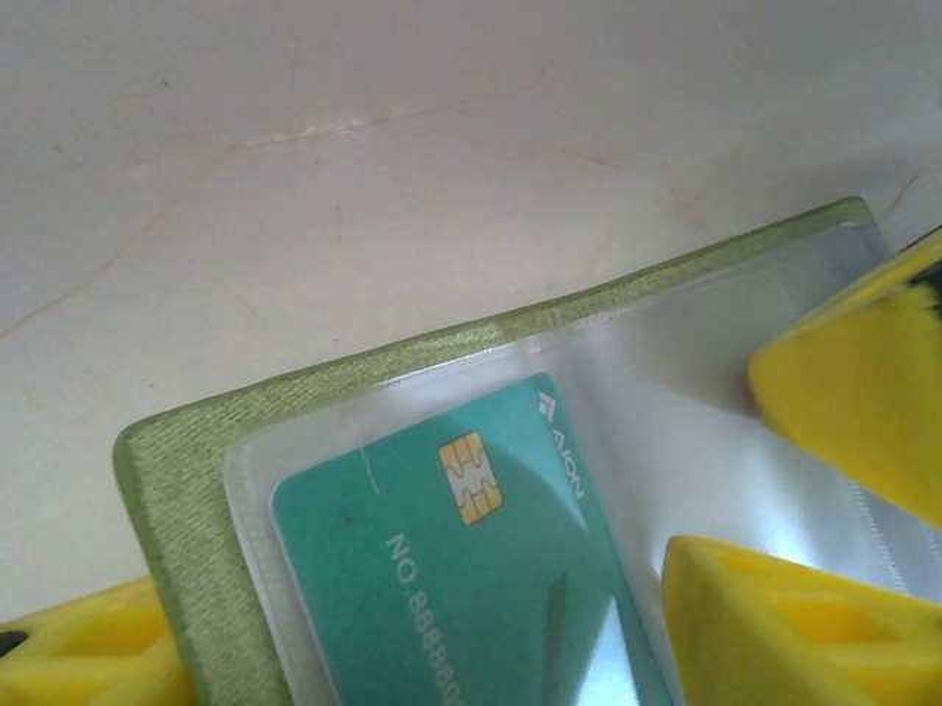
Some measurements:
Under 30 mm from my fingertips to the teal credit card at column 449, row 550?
yes

